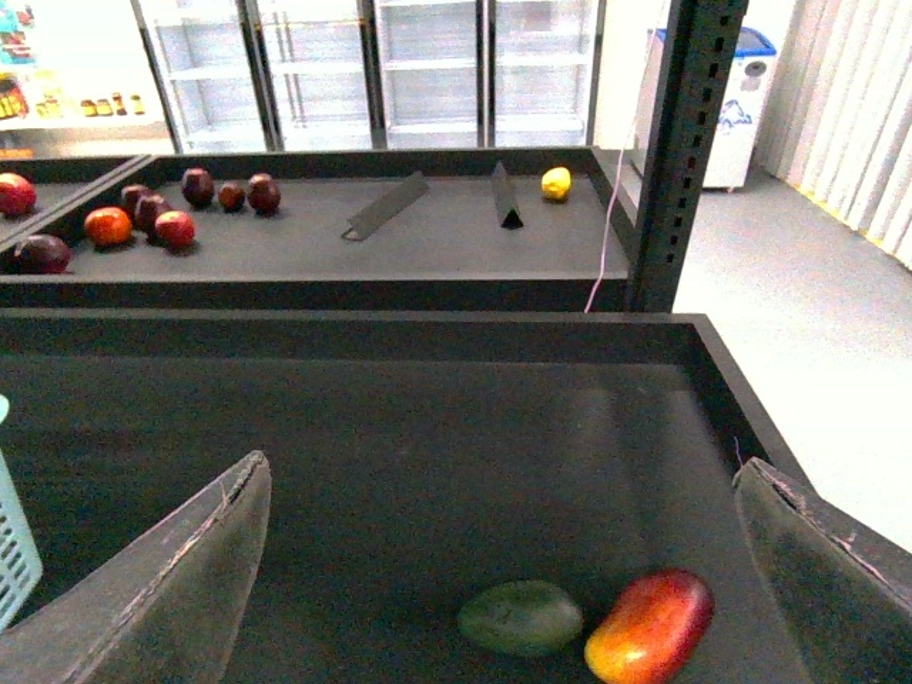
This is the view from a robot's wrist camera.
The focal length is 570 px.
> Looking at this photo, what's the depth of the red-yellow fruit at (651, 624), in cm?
About 42.8 centimetres from the camera.
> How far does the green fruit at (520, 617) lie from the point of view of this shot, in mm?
About 441 millimetres from the camera.
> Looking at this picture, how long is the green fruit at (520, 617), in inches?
I'd guess 3.9 inches.
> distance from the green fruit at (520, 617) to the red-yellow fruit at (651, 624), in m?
Best guess: 0.099 metres.
